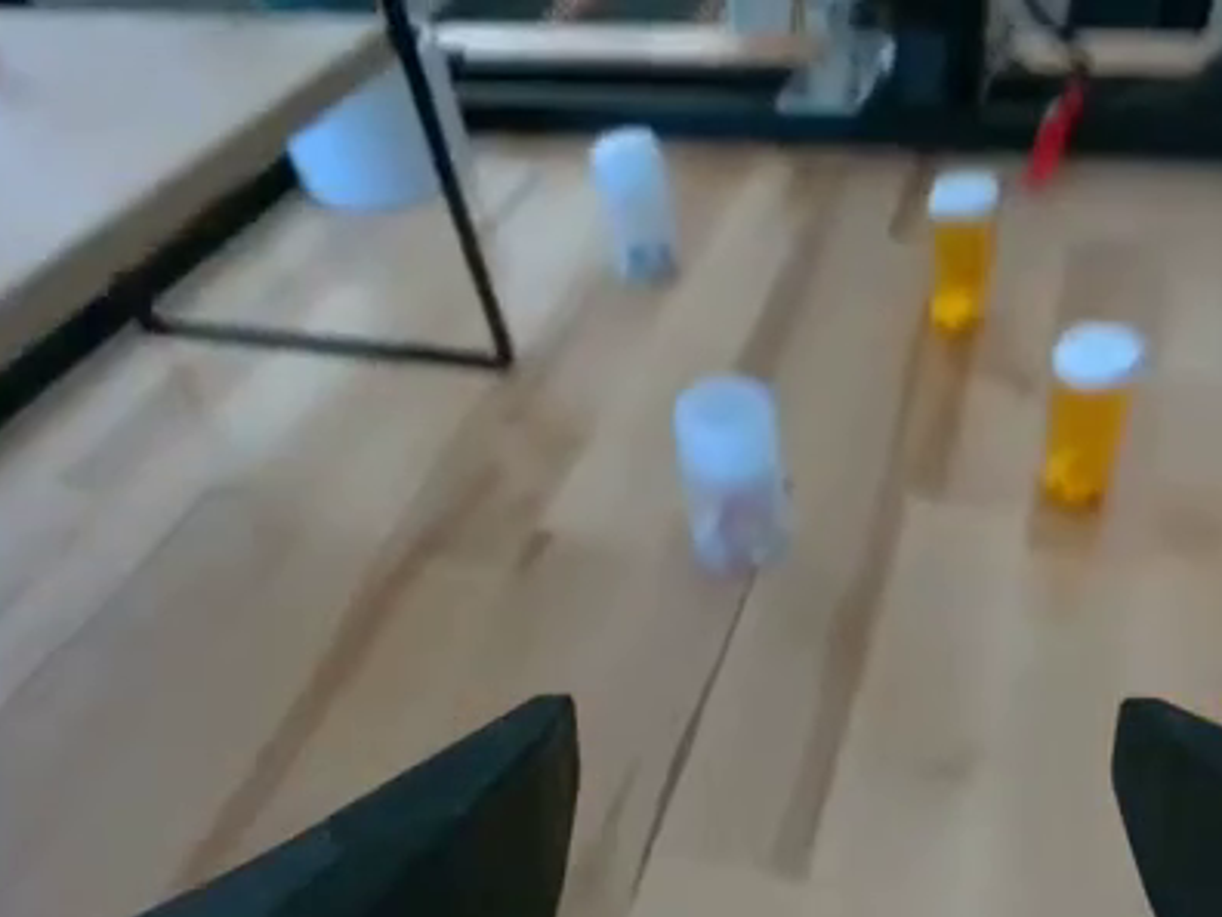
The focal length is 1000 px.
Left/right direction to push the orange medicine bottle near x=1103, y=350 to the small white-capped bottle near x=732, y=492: left.
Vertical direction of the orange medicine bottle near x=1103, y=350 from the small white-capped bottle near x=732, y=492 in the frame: up
